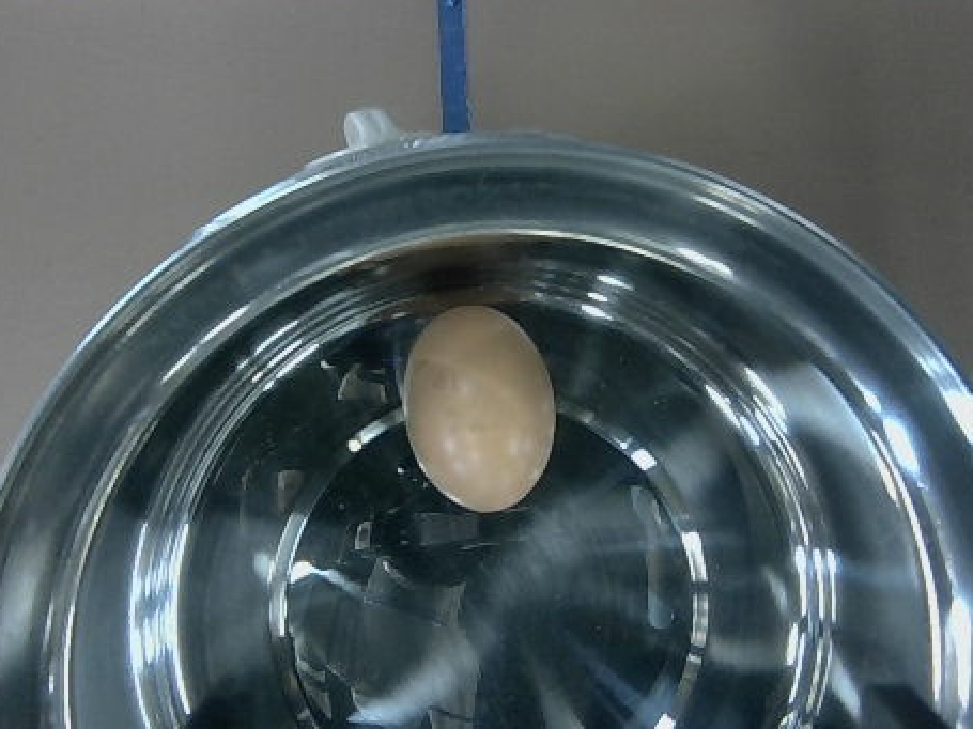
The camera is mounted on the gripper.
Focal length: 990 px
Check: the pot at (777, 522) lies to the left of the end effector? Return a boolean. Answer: false
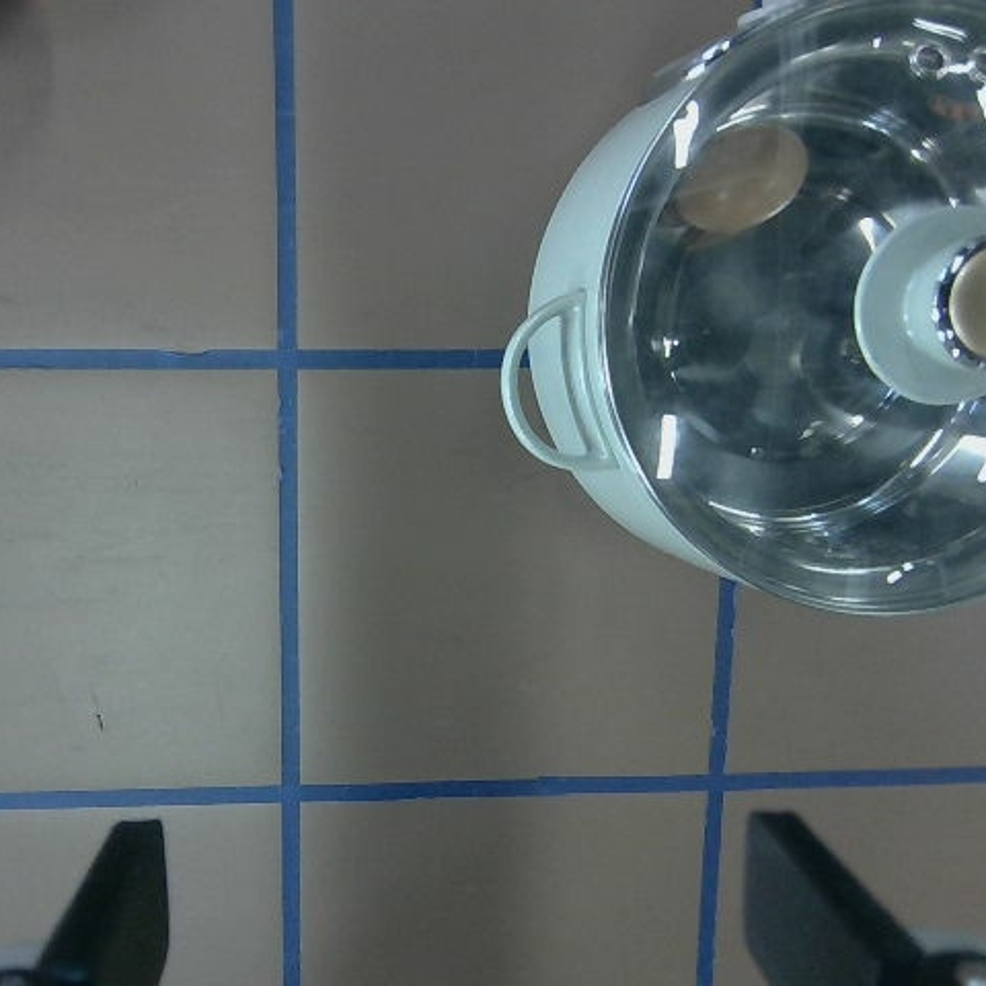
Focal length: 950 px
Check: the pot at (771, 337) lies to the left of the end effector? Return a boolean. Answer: false
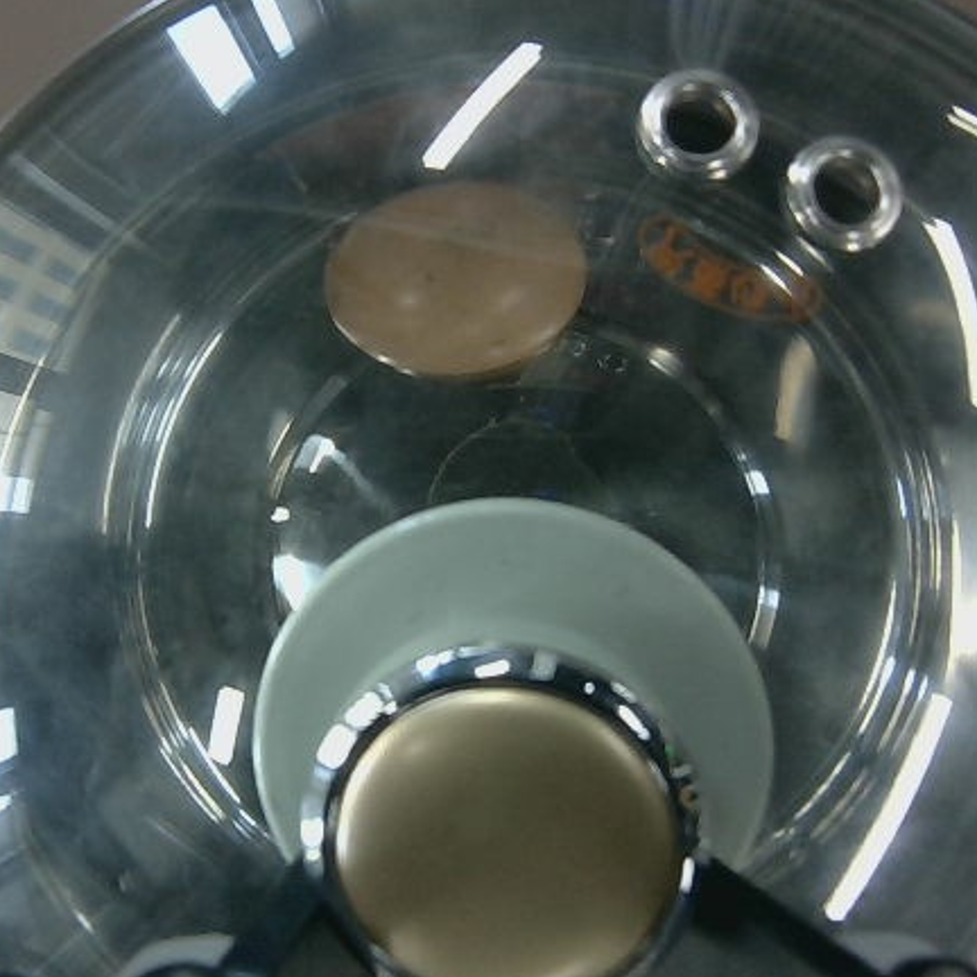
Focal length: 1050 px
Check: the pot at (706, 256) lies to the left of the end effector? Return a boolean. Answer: false
